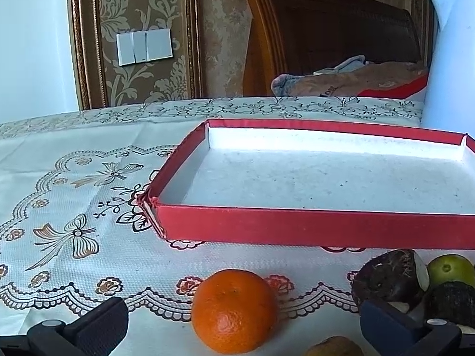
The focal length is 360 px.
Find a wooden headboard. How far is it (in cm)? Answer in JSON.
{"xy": [305, 29], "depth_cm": 131.7}
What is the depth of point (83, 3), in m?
0.734
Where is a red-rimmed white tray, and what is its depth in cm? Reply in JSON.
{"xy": [238, 181], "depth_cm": 34.2}
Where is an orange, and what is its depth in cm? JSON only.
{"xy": [233, 305], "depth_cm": 16.3}
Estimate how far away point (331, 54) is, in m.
1.466
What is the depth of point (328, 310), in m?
0.199
